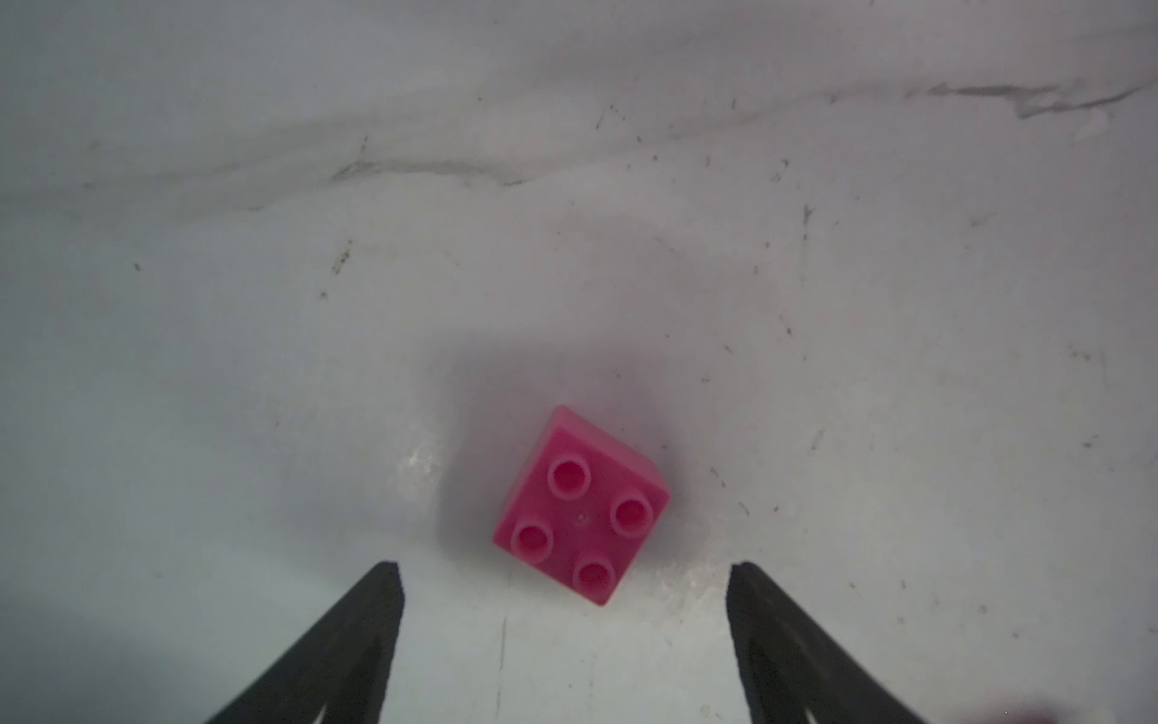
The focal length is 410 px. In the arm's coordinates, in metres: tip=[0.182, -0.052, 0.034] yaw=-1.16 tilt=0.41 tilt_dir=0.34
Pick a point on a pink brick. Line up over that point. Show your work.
Pink brick: at (580, 506)
Going straight down, the gripper lands at: (571, 586)
Offset right in the picture ≈ 0.003 m
Offset up in the picture ≈ 0.018 m
Picture right, in the arm's axes = (cos(yaw), sin(yaw)) = (cos(-1.16), sin(-1.16)) = (0.399, -0.917)
Picture up, in the arm's axes = (-sin(yaw), cos(yaw)) = (0.917, 0.399)
Move = offset right × picture right + offset up × picture up = 0.003 × (0.399, -0.917) + 0.018 × (0.917, 0.399) = (0.018, 0.004) m
Goal = tip + move = (0.182, -0.052) + (0.018, 0.004) = (0.200, -0.048) m
Distance to move = √(0.018² + 0.004²) = 0.018 m
Lined up before the move (within 0.02 m)? 0.018 < 0.02, so yes
